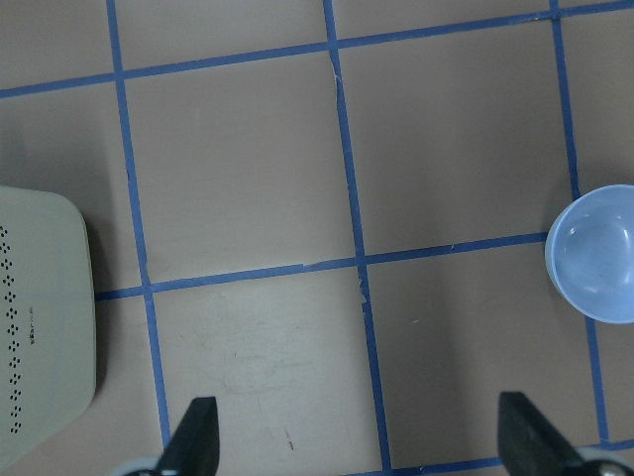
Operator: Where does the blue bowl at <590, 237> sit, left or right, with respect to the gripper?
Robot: right
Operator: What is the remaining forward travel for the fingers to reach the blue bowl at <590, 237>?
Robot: The blue bowl at <590, 237>: 33.9 cm.
